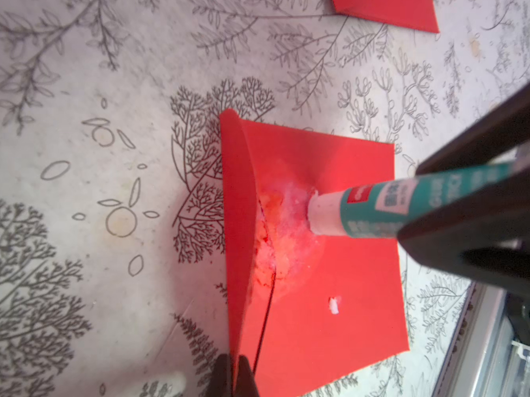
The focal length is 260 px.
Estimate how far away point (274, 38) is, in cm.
11.6
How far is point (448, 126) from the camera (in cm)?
18.4
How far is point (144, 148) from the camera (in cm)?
8.8
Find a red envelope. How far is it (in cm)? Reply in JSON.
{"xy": [292, 270], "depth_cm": 10.9}
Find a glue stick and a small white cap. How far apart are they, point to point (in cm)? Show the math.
Glue stick: at (368, 211), depth ~ 8.9 cm
Small white cap: at (323, 212), depth ~ 10.6 cm
Difference across the image ~ 1.0 cm
Depth difference = 10.6 - 8.9 = 1.7 cm
Distance = sqrt(difference across the image**2 + depth difference**2) = sqrt(1.0**2 + 1.7**2) = 2.0 cm
